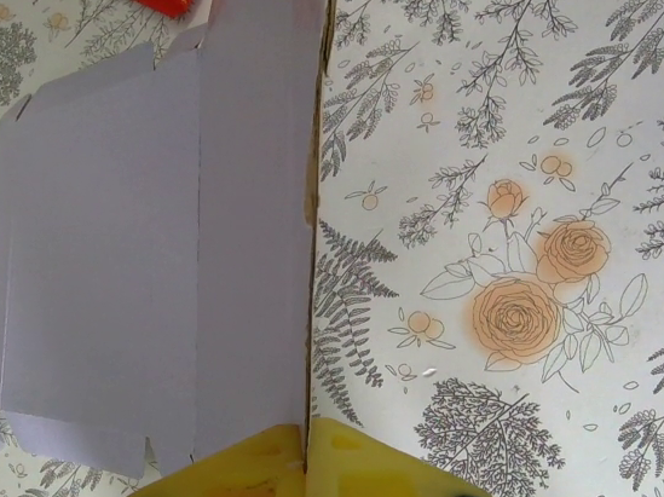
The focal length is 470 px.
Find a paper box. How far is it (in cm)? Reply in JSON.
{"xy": [146, 282], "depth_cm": 25.3}
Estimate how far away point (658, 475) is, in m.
0.196
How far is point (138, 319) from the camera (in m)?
0.254
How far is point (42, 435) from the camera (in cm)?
28.7
